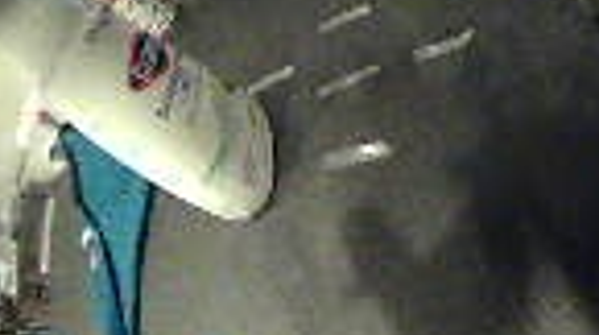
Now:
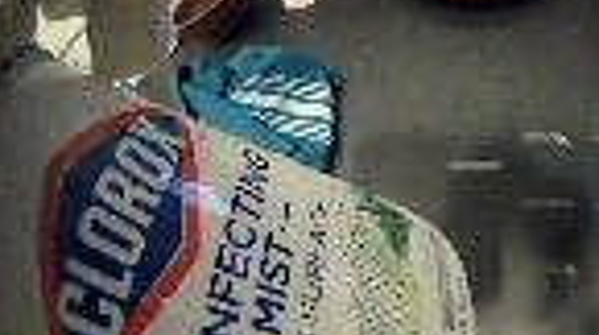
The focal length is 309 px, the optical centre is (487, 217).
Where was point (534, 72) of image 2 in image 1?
out of view
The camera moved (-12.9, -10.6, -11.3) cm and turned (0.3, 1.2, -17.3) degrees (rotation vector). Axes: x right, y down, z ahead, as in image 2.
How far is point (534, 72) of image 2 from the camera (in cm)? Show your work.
Match in image 1: out of view, so can't triangulate
Depth by eye ≈ 34.9 cm
